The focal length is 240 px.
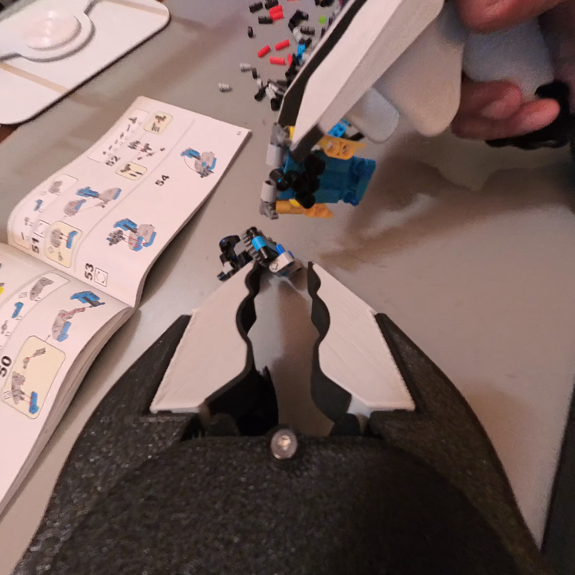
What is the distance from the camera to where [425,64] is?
0.310 feet

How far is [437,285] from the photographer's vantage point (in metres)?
0.172

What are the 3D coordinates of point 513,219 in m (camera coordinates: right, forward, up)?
(0.173, 0.185, 0.053)

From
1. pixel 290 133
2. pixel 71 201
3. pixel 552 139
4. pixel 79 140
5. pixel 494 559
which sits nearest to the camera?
pixel 494 559

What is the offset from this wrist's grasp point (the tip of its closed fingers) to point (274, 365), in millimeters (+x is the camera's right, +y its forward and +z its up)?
(-9, 8, -66)

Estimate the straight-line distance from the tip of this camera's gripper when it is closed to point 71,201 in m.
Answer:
0.185

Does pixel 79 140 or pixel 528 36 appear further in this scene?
pixel 79 140

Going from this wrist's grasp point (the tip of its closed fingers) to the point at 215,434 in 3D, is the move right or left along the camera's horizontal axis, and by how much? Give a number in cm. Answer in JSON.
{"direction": "left", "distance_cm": 1.7}

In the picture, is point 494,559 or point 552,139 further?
point 552,139

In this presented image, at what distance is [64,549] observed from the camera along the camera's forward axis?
0.039 m

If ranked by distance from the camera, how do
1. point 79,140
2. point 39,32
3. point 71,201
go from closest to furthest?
point 71,201 < point 79,140 < point 39,32

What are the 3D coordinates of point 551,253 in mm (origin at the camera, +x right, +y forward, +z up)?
(192, 175, 24)

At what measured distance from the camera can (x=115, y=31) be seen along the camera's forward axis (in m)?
0.275

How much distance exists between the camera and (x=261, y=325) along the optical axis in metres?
0.169

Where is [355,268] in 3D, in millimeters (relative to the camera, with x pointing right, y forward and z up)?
(50, 179, 14)

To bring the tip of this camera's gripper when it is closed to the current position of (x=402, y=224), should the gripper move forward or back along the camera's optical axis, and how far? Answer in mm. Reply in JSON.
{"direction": "forward", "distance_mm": 36}

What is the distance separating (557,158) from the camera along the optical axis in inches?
7.88

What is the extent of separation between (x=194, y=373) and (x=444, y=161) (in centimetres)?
24.7

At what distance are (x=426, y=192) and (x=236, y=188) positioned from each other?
15.7 cm

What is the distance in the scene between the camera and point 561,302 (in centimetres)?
16.4

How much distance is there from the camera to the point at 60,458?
0.486 feet

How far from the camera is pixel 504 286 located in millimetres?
169

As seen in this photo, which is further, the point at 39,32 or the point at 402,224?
the point at 39,32

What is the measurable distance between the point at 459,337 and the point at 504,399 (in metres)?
0.042

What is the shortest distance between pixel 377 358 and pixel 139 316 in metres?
0.167

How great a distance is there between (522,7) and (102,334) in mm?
254

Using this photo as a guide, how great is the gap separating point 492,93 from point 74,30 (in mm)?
410
